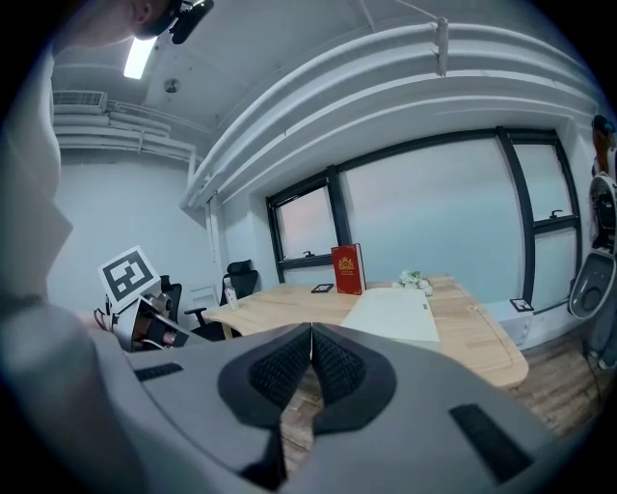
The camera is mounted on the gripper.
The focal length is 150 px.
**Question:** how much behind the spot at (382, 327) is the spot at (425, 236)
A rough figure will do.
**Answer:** Roughly 70 cm.

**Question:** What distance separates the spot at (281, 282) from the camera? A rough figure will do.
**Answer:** Close to 179 cm.

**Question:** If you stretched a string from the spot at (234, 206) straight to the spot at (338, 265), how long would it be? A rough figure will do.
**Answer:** Roughly 163 cm in a straight line.

